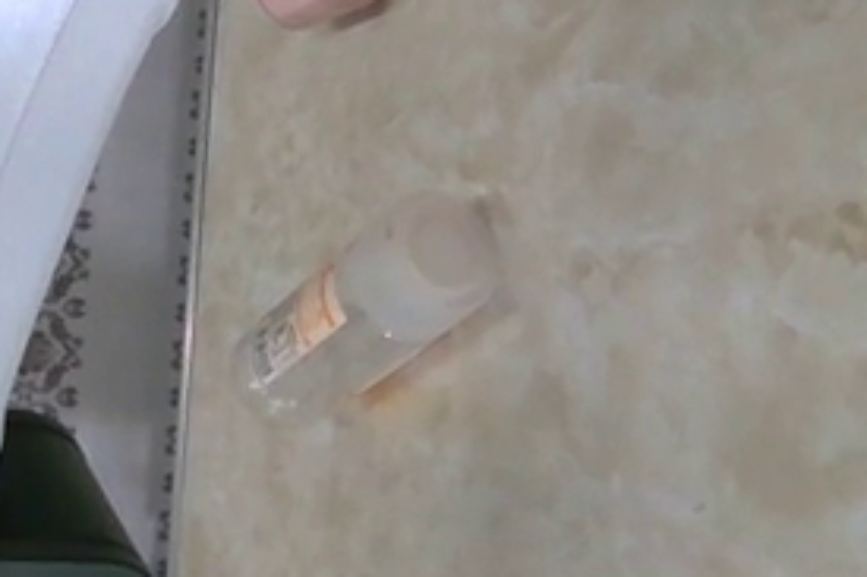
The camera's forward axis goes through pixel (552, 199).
Tell me the x, y and z of the label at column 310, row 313 as seen from the camera, in centimetres, with x right, y down, z forward.
Answer:
(-10.8, 5.1, 55.7)
Find the small bottle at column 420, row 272 in the camera frame (x right, y down, z forward) and report its coordinates in centimetres.
Answer:
(-5.5, 3.1, 52.0)
